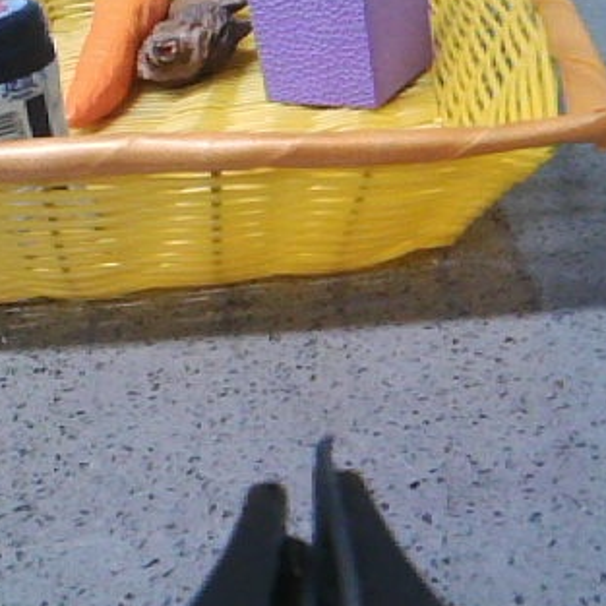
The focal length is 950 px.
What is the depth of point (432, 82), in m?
0.442
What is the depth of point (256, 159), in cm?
24.5
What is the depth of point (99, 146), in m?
0.245
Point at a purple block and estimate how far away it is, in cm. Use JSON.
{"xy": [337, 2], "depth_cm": 39.9}
